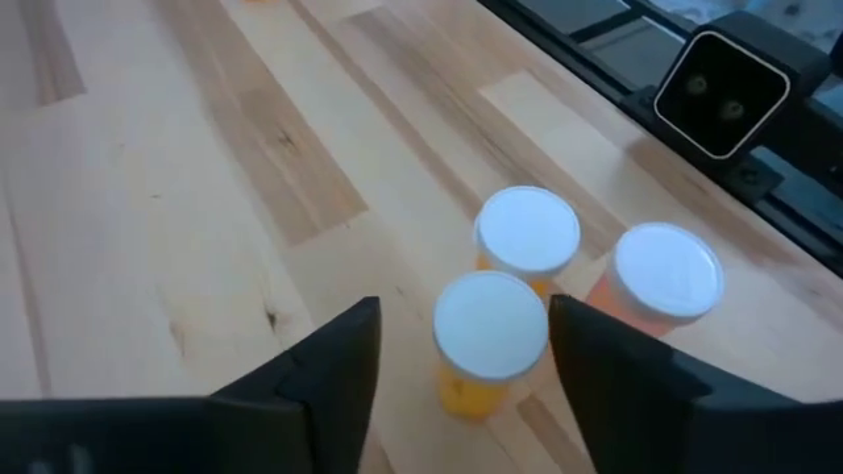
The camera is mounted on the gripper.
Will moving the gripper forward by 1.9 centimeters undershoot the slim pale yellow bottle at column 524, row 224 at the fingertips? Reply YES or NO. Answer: NO
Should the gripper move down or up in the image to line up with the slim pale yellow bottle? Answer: up
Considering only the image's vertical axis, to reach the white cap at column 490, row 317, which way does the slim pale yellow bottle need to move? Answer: down
